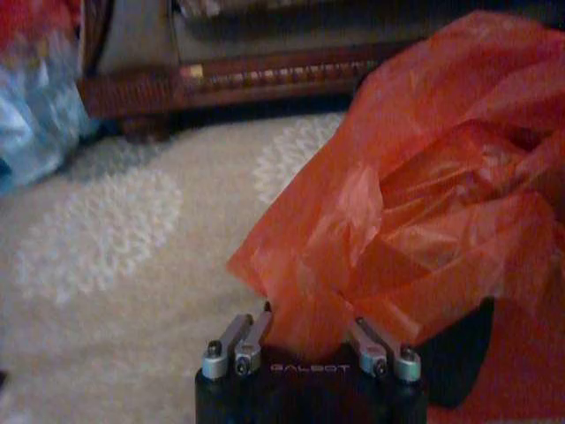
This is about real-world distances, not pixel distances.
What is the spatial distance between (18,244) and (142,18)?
0.461 meters

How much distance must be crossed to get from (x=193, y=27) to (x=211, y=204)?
337mm

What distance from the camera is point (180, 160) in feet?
2.523

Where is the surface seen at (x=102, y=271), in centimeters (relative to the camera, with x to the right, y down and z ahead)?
(-34.7, 7.9, 53.8)

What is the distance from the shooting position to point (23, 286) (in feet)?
1.732

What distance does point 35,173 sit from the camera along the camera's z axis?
0.725 meters

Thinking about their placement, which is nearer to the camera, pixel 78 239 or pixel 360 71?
pixel 78 239

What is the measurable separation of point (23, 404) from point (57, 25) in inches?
27.04

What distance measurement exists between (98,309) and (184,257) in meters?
0.152

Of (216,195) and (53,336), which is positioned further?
(216,195)

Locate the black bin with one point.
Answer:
(459,358)

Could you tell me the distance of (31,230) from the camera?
62.5 centimetres

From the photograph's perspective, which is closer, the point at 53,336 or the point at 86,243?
the point at 53,336

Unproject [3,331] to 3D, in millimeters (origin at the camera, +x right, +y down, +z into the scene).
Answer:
(-468, 144, 471)

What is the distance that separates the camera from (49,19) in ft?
2.371

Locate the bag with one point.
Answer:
(424,213)

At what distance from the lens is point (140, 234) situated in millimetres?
594

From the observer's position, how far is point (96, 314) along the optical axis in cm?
48.1

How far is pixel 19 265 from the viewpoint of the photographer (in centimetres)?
56.1
